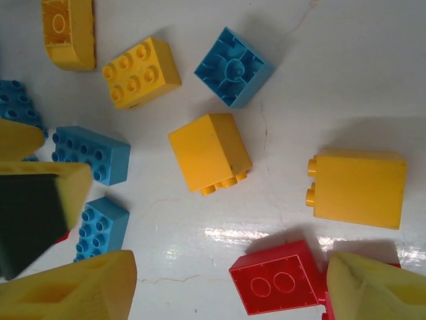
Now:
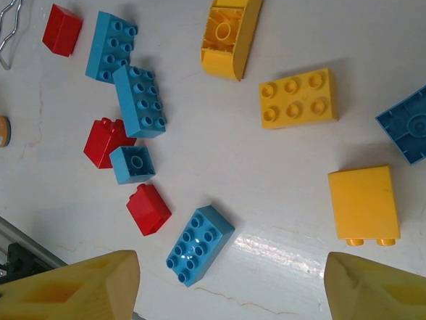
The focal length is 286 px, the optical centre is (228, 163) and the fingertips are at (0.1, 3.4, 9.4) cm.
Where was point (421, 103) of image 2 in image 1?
[235, 50]
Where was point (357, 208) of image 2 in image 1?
[196, 159]
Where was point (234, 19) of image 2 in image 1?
[64, 10]
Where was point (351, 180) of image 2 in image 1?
[185, 135]
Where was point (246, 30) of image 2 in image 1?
[81, 19]
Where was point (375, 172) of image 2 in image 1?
[200, 122]
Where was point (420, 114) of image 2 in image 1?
[231, 60]
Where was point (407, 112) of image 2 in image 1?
[224, 61]
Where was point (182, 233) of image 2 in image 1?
[79, 230]
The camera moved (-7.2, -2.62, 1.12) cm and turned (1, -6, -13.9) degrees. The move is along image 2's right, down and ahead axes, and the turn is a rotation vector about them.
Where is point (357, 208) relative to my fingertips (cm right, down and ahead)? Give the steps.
Same point in image 1: (196, 159)
Lens distortion: small
Corrected for the turn = (196, 159) rotated by (-1, 6, 13.9) degrees = (227, 160)
Shift in x = 227 - 357 = -130 px
Pixels from centre = 227 - 228 = -1 px
Depth = (focal length · move right - pixels from centre · move ahead) / shift = (286 · (-7.2) - (-1) · 1.12) / (-130) = (-2059.2 - (-1.12)) / (-130) = -2058.08 / (-130) = 15.8 cm
Right of the camera = (x - centre x) · depth / focal length = (357 - 228) · 15.8 / 286 = 7.1 cm
Down from the camera = (y - centre y) · depth / focal length = (208 - 163) · 15.8 / 286 = 2.5 cm
From the fingertips = (right, down, depth) - fingertips = (7.1, 2.5, 15.8) - (0.1, 3.4, 9.4) = (7.0, -0.9, 6.4) cm
Between the fingers? no
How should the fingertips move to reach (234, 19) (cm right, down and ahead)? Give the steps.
Same point in image 1: (64, 10)
Lens distortion: small
Corrected for the turn = (64, 10) rotated by (-1, 6, 13.9) degrees = (141, -6)
Shift in x = 141 - 234 = -93 px
Pixels from centre = 141 - 228 = -87 px
Depth = (focal length · move right - pixels from centre · move ahead) / shift = (286 · (-7.2) - (-87) · 1.12) / (-93) = (-2059.2 - (-97.44)) / (-93) = -1961.76 / (-93) = 21.1 cm
Right of the camera = (x - centre x) · depth / focal length = (234 - 228) · 21.1 / 286 = 0.4 cm
Down from the camera = (y - centre y) · depth / focal length = (19 - 163) · 21.1 / 286 = -10.6 cm
From the fingertips = (right, down, depth) - fingertips = (0.4, -10.6, 21.1) - (0.1, 3.4, 9.4) = (0.3, -14.0, 11.7) cm
Between the fingers? no
